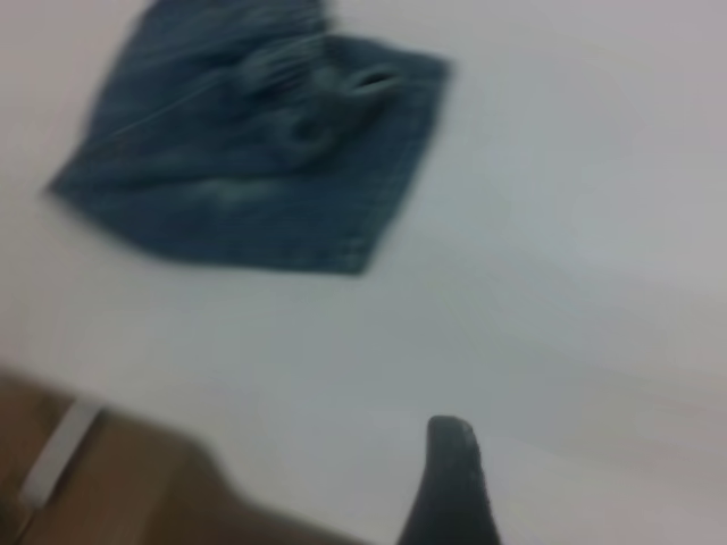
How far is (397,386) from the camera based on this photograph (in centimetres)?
44.4

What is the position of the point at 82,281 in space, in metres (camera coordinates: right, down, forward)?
(-0.203, 0.001, 0.514)

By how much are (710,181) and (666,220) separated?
0.161 ft

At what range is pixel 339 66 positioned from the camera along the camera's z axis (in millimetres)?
594

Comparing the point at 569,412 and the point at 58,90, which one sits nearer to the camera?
the point at 569,412

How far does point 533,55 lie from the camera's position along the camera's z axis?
0.581m

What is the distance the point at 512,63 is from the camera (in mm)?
579

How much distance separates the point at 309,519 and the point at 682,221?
1.050ft

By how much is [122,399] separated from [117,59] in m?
0.331

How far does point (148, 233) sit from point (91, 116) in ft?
0.480

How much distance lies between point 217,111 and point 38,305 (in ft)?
0.683

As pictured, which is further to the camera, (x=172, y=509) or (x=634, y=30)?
(x=634, y=30)

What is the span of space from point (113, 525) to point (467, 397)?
0.748 ft

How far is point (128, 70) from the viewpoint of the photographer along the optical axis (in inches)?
24.38

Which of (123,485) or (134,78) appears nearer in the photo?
(123,485)

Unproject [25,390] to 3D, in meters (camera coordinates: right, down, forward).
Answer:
(-0.225, 0.076, 0.474)

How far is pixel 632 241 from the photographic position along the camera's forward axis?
47.9 centimetres

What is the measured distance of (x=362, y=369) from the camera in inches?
17.81

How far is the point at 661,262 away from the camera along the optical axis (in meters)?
0.468

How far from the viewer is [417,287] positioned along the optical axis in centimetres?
47.9

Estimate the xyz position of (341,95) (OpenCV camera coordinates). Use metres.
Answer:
(-0.013, -0.150, 0.566)
